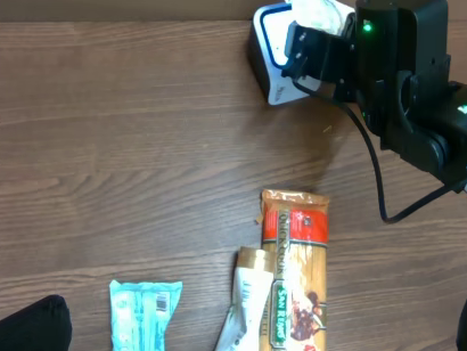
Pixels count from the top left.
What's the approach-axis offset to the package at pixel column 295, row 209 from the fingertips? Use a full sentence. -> Moving straight along its axis, the tool tip reaches the level of the package at pixel column 295, row 209 after 14.7 in.
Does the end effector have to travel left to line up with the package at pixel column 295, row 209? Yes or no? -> no
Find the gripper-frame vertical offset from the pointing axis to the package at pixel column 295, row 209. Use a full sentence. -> The gripper's vertical error to the package at pixel column 295, row 209, expressed in its own frame, is 7.1 in down.
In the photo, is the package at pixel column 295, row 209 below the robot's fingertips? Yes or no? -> No.
